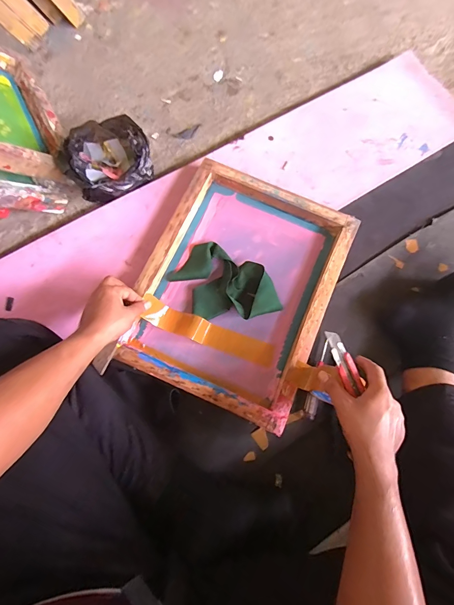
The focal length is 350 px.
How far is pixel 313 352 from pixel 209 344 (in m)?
0.203

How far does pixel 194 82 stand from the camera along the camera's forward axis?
84.8cm

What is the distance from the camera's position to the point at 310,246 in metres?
0.728

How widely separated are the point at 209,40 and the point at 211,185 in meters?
0.435

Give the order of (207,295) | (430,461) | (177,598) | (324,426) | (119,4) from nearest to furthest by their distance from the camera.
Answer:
(177,598) → (430,461) → (324,426) → (207,295) → (119,4)

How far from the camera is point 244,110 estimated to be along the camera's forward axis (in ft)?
2.750

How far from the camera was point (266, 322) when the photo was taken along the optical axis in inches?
27.21

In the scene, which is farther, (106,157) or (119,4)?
(119,4)

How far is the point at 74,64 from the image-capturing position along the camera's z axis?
83.1cm

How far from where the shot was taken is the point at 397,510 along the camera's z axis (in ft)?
1.318

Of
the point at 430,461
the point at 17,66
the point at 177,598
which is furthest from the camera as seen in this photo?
the point at 17,66

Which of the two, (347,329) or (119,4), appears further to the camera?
(119,4)

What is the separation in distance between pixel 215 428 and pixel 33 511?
0.957 feet

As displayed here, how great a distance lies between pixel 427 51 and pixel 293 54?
1.167 feet

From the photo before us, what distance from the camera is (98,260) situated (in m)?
0.703

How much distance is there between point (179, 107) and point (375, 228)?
1.770ft

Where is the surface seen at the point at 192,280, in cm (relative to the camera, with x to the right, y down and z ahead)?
(-7.0, -4.4, 69.4)

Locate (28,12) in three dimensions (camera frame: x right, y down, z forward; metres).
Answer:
(-0.467, -0.682, 0.813)

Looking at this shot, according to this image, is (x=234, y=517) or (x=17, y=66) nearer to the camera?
(x=234, y=517)

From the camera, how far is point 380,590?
1.143 ft

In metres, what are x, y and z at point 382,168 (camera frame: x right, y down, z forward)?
(0.355, -0.305, 0.788)

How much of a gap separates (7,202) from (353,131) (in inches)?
29.48

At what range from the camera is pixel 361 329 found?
0.682 m
